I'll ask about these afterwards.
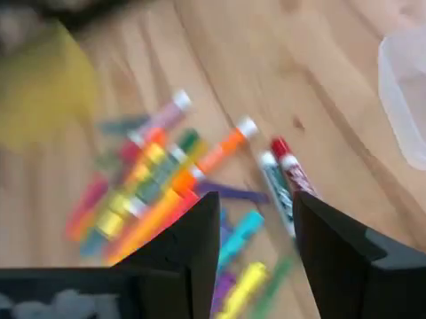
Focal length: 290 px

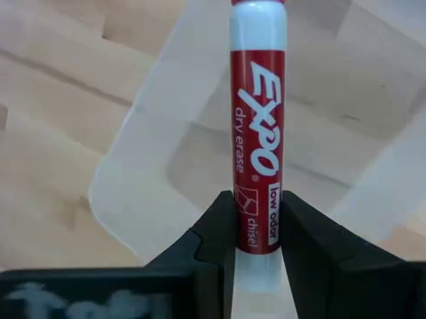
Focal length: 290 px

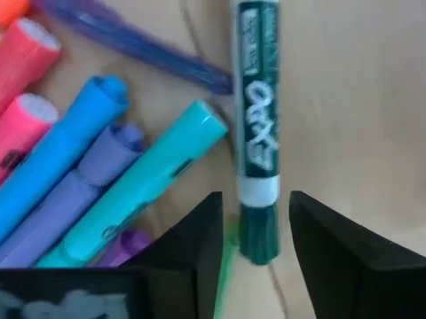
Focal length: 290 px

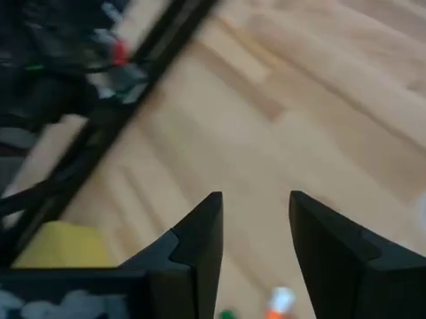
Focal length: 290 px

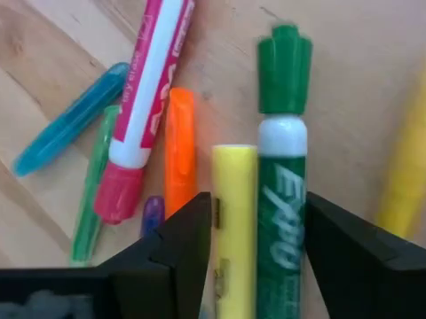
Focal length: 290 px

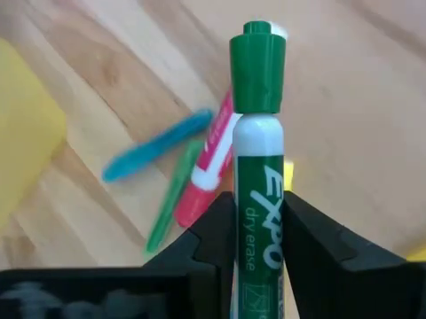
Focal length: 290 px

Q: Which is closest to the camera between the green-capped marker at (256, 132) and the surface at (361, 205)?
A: the green-capped marker at (256, 132)
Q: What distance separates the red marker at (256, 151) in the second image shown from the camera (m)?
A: 0.088 m
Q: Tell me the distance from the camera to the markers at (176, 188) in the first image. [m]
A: 0.340 m
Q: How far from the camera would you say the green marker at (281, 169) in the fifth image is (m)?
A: 0.087 m
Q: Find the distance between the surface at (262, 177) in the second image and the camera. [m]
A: 0.089 m
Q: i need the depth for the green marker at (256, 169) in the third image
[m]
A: 0.108 m
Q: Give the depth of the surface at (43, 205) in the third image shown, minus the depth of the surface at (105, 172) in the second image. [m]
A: -0.116 m
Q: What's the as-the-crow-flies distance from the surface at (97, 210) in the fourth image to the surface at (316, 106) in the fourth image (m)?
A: 0.374 m
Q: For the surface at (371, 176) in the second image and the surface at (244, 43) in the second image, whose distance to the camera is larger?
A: the surface at (371, 176) in the second image
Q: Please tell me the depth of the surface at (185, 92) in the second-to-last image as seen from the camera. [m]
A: 0.116 m
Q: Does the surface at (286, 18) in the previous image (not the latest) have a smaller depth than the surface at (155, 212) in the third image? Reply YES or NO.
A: YES
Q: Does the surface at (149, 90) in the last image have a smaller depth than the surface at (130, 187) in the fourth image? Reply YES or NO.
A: YES
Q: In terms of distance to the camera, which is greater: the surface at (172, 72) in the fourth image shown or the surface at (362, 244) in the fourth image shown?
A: the surface at (172, 72) in the fourth image shown
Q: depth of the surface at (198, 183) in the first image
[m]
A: 0.336 m
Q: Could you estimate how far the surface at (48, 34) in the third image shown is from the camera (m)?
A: 0.127 m
